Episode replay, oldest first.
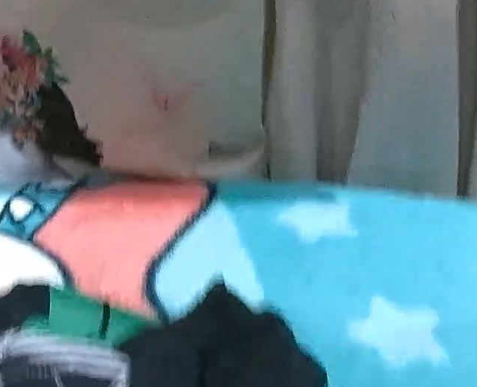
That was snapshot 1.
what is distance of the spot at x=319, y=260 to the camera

roughly 11.5 inches

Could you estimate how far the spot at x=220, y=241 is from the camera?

roughly 12.6 inches

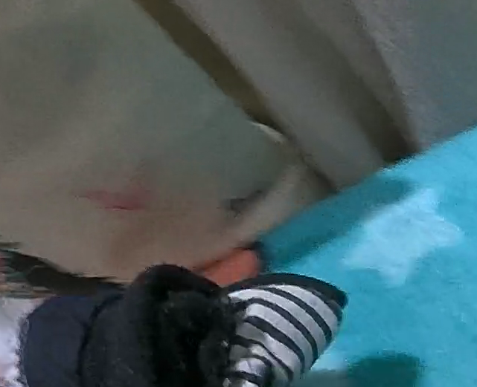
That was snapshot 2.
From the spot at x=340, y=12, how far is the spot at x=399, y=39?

roughly 1.3 inches

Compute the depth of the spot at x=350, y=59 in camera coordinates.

roughly 9.4 inches

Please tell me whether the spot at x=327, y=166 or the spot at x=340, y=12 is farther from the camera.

the spot at x=327, y=166

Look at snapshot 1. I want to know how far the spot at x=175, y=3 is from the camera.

roughly 10.8 inches

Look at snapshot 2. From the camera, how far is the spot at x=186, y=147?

roughly 9.2 inches

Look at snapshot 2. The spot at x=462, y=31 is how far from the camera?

roughly 7.9 inches

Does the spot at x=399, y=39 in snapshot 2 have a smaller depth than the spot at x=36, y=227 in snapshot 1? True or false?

true

